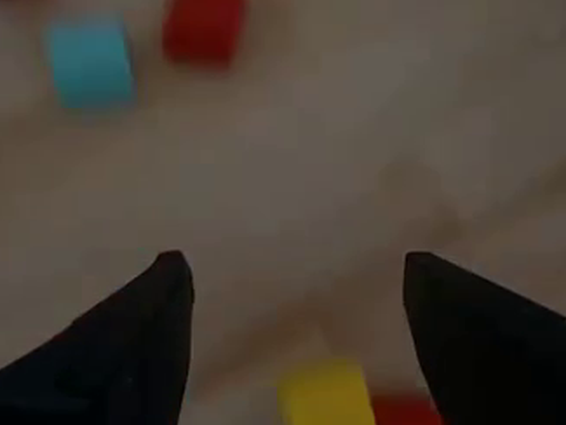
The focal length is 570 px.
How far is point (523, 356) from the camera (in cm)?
6.8
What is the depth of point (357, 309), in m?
0.243
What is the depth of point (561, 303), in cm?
25.4
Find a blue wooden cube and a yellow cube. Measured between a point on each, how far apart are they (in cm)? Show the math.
Blue wooden cube: at (87, 51), depth ≈ 22.3 cm
Yellow cube: at (324, 394), depth ≈ 20.6 cm
Difference across the image ≈ 15.9 cm
Depth difference = 22.3 - 20.6 = 1.7 cm
Total distance = sqrt(difference across the image^2 + depth difference^2) = sqrt(15.9^2 + 1.7^2) = 16.0 cm
